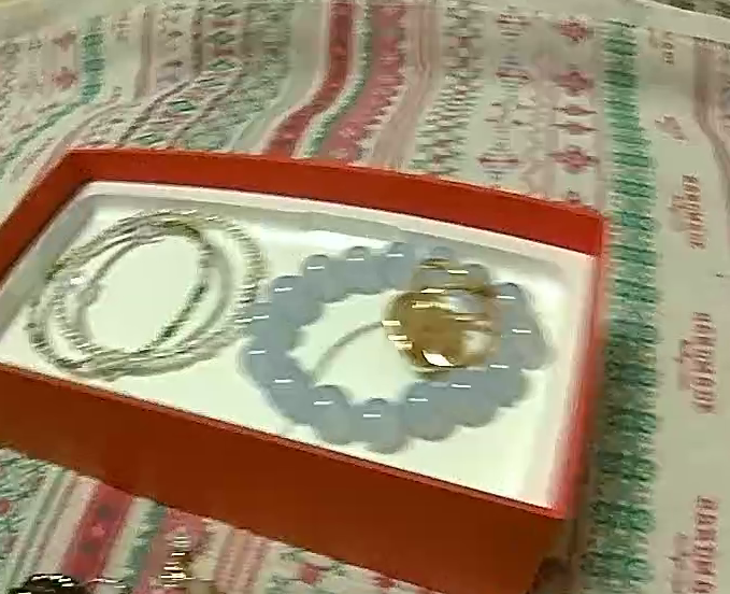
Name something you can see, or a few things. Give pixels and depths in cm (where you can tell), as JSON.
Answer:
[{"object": "red box", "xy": [299, 479], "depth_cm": 13.6}, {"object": "clear bead bracelet", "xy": [145, 292]}, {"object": "pale blue bead bracelet", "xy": [343, 376]}]

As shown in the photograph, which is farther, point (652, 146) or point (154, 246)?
point (652, 146)

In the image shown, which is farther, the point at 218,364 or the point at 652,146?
the point at 652,146

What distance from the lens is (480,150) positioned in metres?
0.279

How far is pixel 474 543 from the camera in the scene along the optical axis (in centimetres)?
13.1

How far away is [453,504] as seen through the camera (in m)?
0.122

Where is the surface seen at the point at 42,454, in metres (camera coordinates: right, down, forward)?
(-0.103, 0.047, 0.189)

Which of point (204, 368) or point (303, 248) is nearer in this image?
point (204, 368)

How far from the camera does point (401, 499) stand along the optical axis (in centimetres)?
12.7

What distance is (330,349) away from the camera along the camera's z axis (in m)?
0.169

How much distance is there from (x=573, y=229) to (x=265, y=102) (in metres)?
0.214

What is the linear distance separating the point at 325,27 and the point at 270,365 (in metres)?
0.256

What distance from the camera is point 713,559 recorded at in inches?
6.05

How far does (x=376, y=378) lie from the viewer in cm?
16.3

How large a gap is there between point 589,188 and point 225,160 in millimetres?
142

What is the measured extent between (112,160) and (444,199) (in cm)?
11.3

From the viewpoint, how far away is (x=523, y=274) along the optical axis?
0.593 feet

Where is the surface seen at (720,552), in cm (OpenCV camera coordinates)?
(10.1, 6.3, 15.4)
